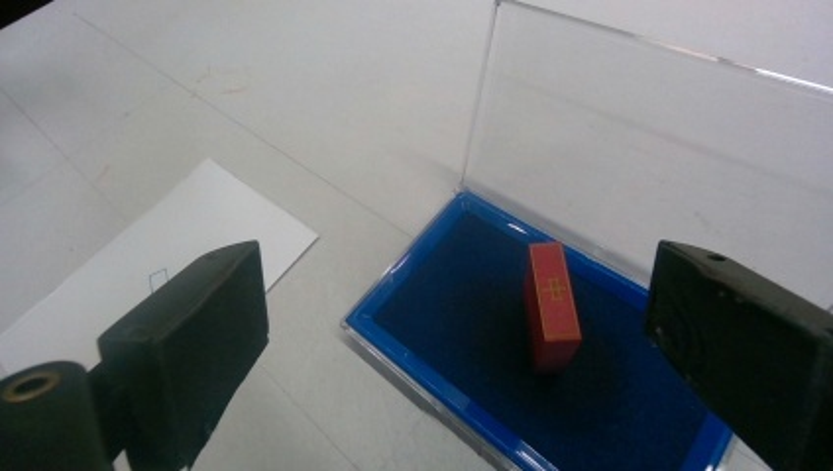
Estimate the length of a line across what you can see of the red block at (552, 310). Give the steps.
Real span: about 4.3 cm
Edge pixels: (544, 242), (559, 369)
Apparent span = sqrt((559 - 544)^2 + (369 - 242)^2) = 128 px
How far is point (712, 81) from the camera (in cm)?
23.5
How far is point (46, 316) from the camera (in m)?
0.228
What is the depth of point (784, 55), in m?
0.245
